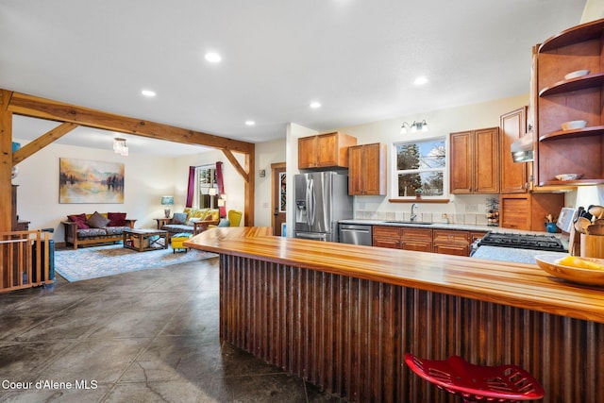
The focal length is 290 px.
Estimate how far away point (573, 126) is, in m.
1.53
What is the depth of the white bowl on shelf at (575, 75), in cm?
151.9
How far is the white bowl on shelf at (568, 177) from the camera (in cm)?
159.8
